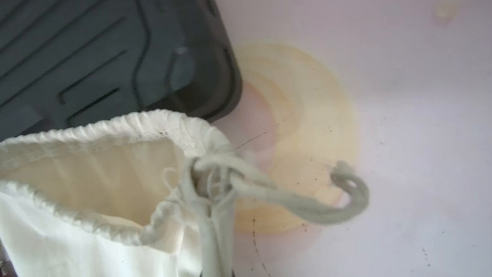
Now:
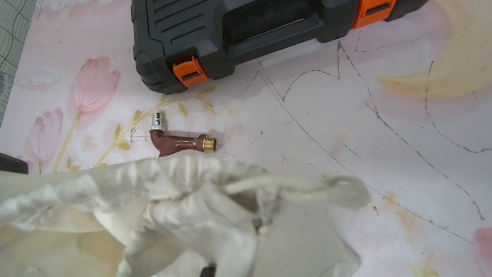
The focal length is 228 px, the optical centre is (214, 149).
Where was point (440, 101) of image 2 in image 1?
[269, 236]
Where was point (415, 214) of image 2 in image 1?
out of view
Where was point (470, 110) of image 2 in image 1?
[301, 249]
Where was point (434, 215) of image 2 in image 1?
out of view
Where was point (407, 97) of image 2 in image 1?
[234, 229]
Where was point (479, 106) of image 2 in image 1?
[311, 244]
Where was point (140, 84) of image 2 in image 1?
out of view
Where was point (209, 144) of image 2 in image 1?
out of view
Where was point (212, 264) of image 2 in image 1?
moved
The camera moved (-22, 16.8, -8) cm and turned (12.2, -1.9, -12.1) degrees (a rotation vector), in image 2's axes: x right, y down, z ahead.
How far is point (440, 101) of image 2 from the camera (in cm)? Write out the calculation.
In image 1: (269, 236)
Lens distortion: small, but non-square pixels can throw off triangulation
Depth ≈ 25.5 cm
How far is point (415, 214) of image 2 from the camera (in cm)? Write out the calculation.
In image 1: out of view, so can't triangulate
Depth ≈ 24.5 cm
